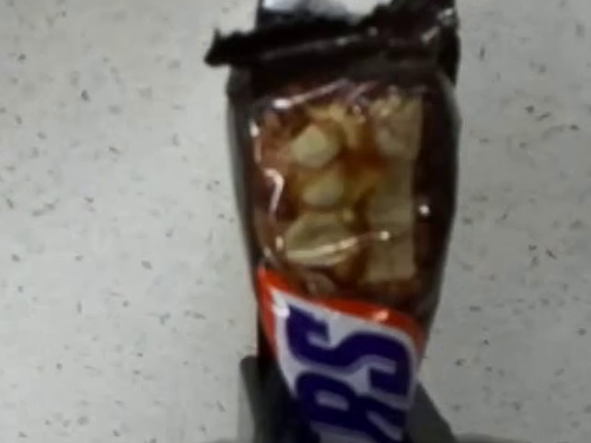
**The candy bar near <349, 202> vs the point at <28, 259>: is the first one farther from the camera? Return a boolean.**
False

**In terms of depth, which comes first from the camera: the point at <341, 226> or the point at <552, 71>? Answer in a sentence.**
The point at <341, 226> is closest.

**distance from the point at <341, 226> to the candy bar near <349, 202>? [m] Tell me briefly.**
Around 0.003m.

**Determine whether the point at <39, 413> is positioned at a distance of less than 0.2m from the camera. Return a boolean.**
False

**Can you tell me whether the point at <386, 256> or the point at <568, 418> is closer to the camera? Answer in a sentence.**
The point at <386, 256> is in front.

